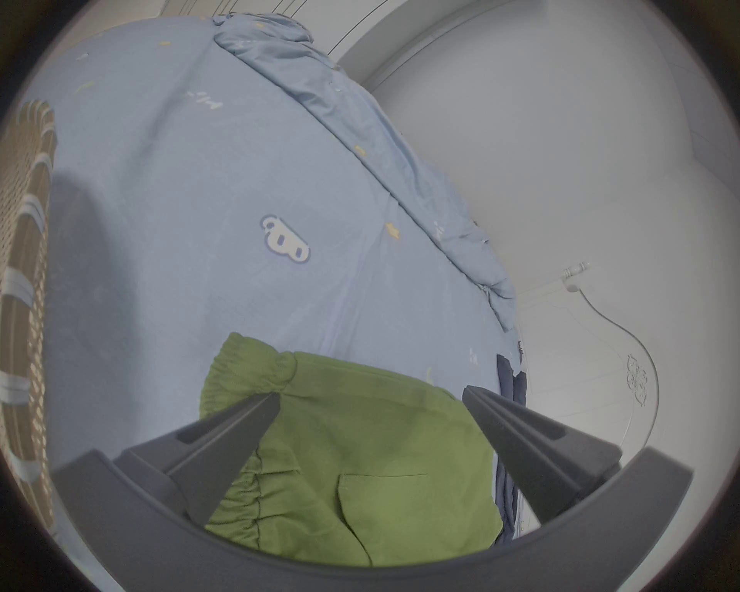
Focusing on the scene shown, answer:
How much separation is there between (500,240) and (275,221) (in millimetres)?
1738

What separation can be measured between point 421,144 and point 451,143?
0.637 feet

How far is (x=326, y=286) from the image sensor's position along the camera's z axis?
17.8 centimetres

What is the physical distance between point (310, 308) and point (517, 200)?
1617 millimetres

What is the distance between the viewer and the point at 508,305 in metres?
0.693

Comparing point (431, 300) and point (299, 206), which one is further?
point (431, 300)

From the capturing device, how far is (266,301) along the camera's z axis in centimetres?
13.4

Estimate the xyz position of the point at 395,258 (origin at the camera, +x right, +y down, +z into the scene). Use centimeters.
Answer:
(3.7, -5.4, 28.3)

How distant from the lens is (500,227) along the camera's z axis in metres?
1.334

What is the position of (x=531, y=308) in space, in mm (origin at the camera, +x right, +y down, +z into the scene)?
(937, 73, 962)

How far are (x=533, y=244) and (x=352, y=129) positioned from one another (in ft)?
5.265

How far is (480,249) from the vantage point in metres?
0.544

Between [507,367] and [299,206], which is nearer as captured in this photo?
[299,206]

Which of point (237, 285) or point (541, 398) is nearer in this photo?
point (237, 285)

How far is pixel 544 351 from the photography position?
78.4cm

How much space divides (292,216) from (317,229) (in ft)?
0.091

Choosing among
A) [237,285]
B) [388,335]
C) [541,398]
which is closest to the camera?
[237,285]

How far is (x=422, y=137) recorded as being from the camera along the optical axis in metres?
1.032

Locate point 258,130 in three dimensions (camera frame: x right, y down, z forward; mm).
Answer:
(-134, -199, 176)

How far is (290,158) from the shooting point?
200 mm

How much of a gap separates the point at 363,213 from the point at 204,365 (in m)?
0.249

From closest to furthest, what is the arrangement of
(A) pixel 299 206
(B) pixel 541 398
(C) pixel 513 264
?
(A) pixel 299 206 → (B) pixel 541 398 → (C) pixel 513 264

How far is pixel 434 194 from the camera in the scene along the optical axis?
42.8 centimetres
